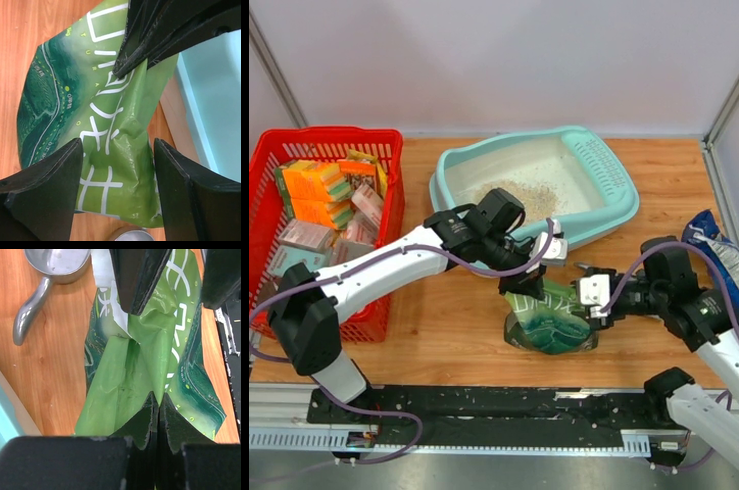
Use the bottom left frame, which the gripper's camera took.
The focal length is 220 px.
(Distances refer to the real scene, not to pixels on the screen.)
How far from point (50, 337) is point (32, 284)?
0.081 meters

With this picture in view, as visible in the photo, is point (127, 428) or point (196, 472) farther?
point (127, 428)

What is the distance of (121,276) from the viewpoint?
0.323 feet

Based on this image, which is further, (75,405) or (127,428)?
(75,405)

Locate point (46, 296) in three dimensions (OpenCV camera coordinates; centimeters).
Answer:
(-9.4, -9.4, 30.4)

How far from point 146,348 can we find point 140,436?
60 mm

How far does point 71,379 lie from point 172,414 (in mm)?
240

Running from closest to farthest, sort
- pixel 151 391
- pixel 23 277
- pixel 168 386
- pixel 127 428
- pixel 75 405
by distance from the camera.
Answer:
1. pixel 127 428
2. pixel 151 391
3. pixel 168 386
4. pixel 75 405
5. pixel 23 277

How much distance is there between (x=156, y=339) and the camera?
0.118 meters

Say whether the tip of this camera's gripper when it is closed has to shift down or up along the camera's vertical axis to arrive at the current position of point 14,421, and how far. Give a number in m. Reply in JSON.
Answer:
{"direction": "down", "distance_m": 0.030}

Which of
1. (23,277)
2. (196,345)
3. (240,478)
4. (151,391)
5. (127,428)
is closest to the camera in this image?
(240,478)

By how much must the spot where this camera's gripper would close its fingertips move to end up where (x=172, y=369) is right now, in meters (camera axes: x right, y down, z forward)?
(0.010, -0.019, 0.002)

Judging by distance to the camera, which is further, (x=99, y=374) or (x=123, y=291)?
(x=99, y=374)

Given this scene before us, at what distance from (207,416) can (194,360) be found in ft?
0.255

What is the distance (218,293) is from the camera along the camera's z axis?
0.396ft

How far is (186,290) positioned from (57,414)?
24.8cm

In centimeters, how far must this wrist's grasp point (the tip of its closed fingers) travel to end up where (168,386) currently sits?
1.7

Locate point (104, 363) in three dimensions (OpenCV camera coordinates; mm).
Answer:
(-10, -4, 157)

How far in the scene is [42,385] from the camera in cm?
32.3

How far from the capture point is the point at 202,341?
1.035ft

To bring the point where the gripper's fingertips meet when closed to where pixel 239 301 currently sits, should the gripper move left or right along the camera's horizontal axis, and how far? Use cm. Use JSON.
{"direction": "right", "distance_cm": 16.1}

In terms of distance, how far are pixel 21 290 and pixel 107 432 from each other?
0.270 m

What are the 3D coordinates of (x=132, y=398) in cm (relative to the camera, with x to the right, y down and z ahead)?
(0.9, 2.1, 15.3)

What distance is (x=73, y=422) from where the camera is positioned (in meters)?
0.316

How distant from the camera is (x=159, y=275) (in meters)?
0.089

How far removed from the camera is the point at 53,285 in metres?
0.336

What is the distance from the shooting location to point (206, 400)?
0.615 ft
